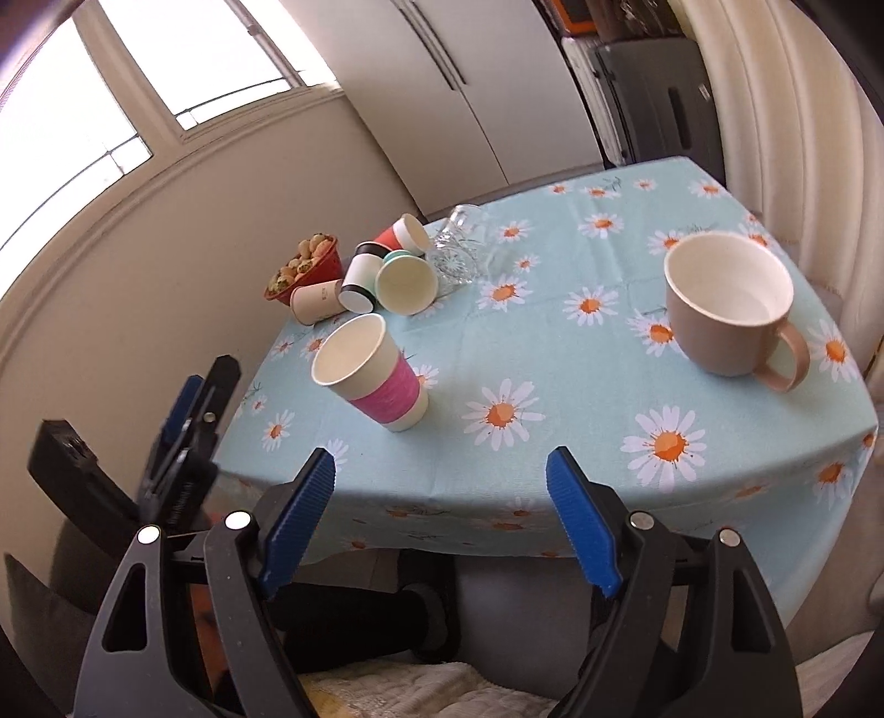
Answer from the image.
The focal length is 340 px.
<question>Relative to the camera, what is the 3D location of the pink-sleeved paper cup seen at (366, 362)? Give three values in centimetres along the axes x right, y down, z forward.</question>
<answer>[-5.1, -0.4, 24.1]</answer>
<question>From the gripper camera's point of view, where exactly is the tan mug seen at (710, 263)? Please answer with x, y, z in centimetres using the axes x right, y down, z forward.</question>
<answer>[20.3, -7.8, 18.3]</answer>
